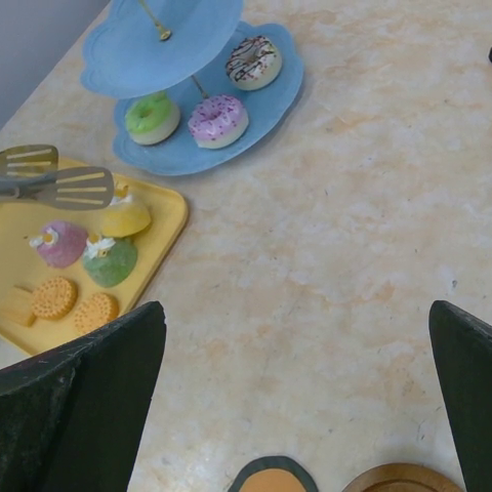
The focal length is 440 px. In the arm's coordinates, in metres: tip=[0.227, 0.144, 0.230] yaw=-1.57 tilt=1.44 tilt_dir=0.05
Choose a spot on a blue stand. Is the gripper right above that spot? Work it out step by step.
Blue stand: pixel (171, 51)
Where the gripper would land: (387, 428)
Gap right in the image ≈ -0.177 m
Gap up in the image ≈ 0.361 m
Image right, in the arm's axes = (cos(yaw), sin(yaw)) = (cos(-1.57), sin(-1.57)) = (0.001, -1.000)
Image up, in the arm's axes = (-sin(yaw), cos(yaw)) = (1.000, 0.001)
Move = gap right × image right + gap up × image up = -0.177 × (0.001, -1.000) + 0.361 × (1.000, 0.001) = (0.361, 0.177) m
Target = tip + move = (0.227, 0.144) + (0.361, 0.177) = (0.588, 0.321) m
Length of the move = √(0.361² + 0.177²) = 0.402 m
Lined up (within 0.02 m)? 0.402 ≥ 0.02, so no
